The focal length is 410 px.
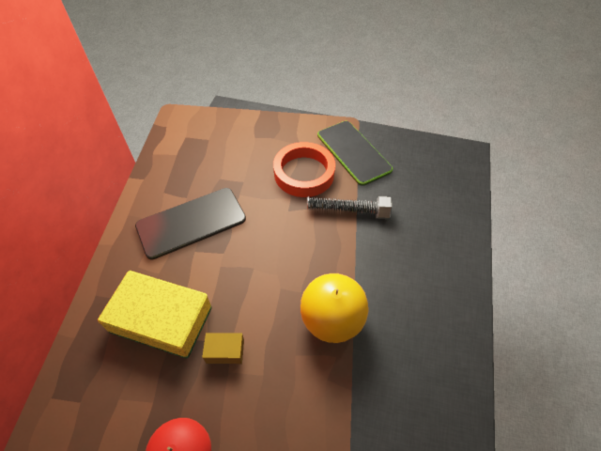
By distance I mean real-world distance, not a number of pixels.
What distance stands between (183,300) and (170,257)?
3.98 inches

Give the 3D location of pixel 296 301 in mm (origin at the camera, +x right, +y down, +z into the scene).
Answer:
(-6, 101, 545)

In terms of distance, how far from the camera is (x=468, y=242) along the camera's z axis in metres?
0.60

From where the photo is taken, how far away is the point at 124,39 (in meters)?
1.99

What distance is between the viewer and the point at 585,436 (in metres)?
1.00

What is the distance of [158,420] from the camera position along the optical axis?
0.46 meters

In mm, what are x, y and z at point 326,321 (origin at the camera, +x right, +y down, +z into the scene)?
(29, 109, 461)

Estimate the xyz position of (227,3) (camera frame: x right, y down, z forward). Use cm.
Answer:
(-39.3, -119.9, 220.2)

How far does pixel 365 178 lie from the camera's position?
0.66 m

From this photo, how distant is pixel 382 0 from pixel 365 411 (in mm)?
2310

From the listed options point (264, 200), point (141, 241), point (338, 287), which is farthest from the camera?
point (264, 200)

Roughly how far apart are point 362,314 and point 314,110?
1358 mm

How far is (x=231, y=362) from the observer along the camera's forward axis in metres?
0.49

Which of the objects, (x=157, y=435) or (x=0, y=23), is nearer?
(x=157, y=435)

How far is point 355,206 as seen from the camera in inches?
24.09

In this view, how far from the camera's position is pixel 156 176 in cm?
67.1

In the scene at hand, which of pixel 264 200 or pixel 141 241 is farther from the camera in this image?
pixel 264 200

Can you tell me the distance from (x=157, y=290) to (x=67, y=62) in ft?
1.75

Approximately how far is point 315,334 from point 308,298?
44 millimetres

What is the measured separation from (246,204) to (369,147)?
236 millimetres

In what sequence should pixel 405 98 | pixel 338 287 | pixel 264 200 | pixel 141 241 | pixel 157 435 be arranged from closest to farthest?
1. pixel 157 435
2. pixel 338 287
3. pixel 141 241
4. pixel 264 200
5. pixel 405 98

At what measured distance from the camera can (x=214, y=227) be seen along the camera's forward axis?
60.3cm

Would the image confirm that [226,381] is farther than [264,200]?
No
